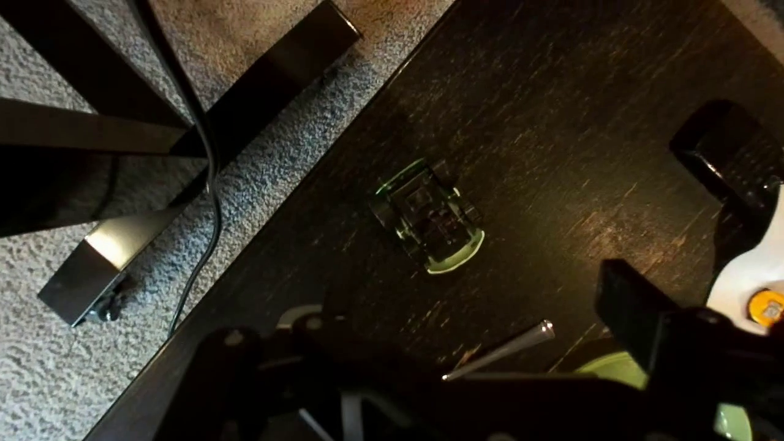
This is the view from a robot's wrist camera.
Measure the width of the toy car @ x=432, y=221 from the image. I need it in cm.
about 6.0 cm
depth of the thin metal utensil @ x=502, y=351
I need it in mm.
about 388 mm
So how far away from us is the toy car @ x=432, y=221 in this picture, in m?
about 0.351 m
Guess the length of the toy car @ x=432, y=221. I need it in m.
about 0.090 m
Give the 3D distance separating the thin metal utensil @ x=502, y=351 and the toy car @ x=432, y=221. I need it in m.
about 0.135 m
